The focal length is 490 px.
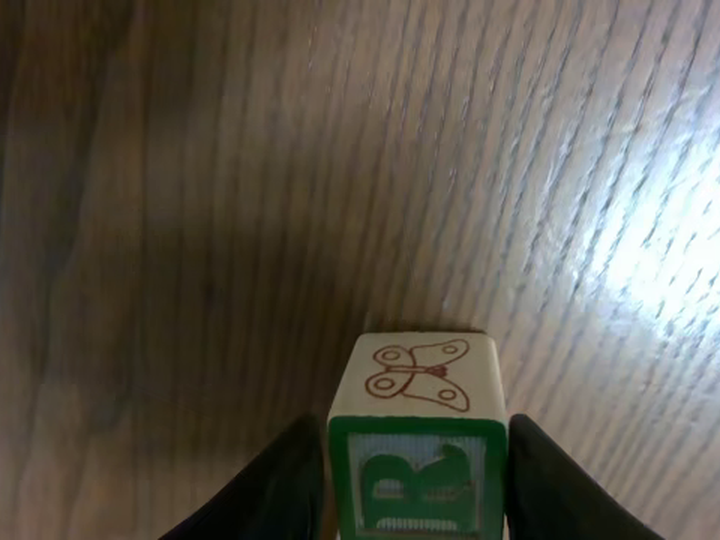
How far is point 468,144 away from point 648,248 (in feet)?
0.136

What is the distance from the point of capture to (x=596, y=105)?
8.5 centimetres

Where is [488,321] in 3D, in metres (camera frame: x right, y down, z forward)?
(0.028, 0.011, 0.103)

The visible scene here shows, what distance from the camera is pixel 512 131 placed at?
9.0cm

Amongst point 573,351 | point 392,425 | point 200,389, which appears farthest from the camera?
point 200,389

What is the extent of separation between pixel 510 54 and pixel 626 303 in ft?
0.180

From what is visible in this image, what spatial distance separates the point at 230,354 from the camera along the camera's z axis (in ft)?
0.384

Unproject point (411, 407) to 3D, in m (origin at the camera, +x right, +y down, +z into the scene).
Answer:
(0.009, 0.023, 0.081)

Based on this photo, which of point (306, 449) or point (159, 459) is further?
point (159, 459)

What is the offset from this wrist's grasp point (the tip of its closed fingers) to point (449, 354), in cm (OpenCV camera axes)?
(1.0, -1.7, 0.1)

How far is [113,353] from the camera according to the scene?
12.3 cm

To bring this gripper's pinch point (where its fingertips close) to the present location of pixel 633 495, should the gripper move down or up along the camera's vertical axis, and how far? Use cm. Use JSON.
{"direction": "down", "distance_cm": 2.1}

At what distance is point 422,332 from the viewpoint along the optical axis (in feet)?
0.348

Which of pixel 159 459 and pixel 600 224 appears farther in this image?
pixel 159 459

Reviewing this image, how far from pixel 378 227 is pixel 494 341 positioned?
0.116 feet

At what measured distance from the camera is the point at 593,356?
10.1 cm

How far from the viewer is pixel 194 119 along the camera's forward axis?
100mm

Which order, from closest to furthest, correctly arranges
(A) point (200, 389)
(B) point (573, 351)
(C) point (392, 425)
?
(C) point (392, 425), (B) point (573, 351), (A) point (200, 389)

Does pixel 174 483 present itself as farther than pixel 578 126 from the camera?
Yes

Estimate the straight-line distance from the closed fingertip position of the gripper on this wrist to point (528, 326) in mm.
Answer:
36

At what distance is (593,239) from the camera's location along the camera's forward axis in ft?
0.308

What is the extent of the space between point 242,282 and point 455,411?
0.056m

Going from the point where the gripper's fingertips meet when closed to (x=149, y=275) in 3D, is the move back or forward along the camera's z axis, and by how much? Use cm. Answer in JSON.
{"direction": "forward", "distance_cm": 1.9}

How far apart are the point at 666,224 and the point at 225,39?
92 mm

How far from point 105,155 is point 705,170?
0.392 ft

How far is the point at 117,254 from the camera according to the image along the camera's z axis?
4.47 inches

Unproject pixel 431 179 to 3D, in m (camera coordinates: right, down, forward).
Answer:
(0.014, -0.018, 0.096)
